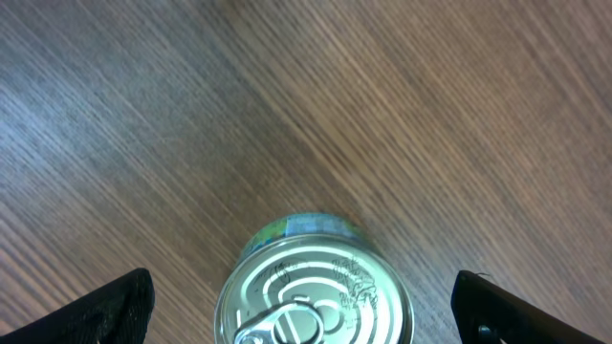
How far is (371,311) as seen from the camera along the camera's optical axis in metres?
0.116

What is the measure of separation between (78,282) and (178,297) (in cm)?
4.8

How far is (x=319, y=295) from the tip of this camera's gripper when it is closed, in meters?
0.023

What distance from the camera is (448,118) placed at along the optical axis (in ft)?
0.454

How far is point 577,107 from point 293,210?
13.7 cm

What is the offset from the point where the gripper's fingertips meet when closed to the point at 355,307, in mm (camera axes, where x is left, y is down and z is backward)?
(-20, 16, -20)

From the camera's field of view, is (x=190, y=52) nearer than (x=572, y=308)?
Yes

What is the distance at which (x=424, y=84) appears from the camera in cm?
13.6

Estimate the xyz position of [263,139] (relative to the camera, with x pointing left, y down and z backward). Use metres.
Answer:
(0.018, -0.014, -0.138)

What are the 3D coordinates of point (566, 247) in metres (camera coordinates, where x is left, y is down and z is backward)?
(-0.128, 0.037, -0.149)

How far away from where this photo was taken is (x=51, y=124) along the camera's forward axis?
0.135 meters

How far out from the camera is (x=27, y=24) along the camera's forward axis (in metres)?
0.129

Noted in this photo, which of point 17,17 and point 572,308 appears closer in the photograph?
point 17,17

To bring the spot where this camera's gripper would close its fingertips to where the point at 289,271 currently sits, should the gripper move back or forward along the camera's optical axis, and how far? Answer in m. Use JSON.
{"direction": "forward", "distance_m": 0.019}

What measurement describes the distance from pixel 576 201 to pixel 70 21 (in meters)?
0.241

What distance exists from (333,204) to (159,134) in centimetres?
8.4

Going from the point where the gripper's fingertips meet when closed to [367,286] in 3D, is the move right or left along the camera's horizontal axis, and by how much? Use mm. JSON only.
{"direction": "right", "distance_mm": 24}

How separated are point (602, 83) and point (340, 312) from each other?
6.02 inches

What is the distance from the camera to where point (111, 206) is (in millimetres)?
141

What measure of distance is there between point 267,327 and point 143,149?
0.302 feet

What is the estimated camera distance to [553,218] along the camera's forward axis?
0.146 meters

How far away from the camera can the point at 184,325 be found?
5.94 inches

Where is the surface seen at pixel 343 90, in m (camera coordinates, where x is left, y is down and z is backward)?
(-0.018, -0.035, -0.136)

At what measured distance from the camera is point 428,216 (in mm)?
145
